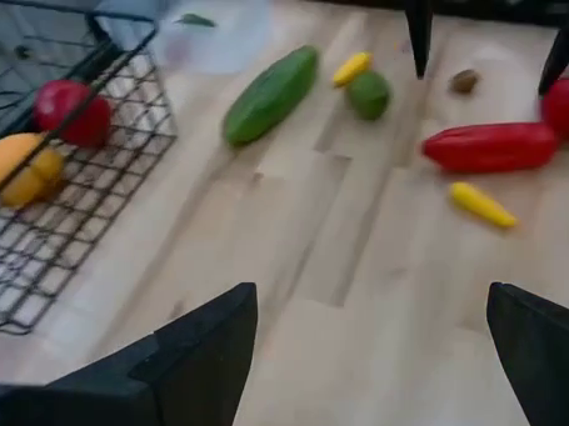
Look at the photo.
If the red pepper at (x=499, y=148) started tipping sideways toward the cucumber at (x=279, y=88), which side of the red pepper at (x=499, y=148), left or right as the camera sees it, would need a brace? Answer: left
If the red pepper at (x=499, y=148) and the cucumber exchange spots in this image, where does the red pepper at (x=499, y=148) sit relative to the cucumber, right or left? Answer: left
